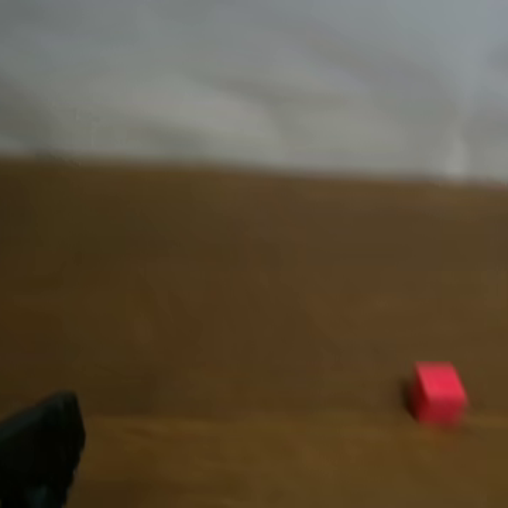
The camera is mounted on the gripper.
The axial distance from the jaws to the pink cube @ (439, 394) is 15 centimeters.
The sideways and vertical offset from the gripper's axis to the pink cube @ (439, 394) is 9 centimeters right and 14 centimeters down.
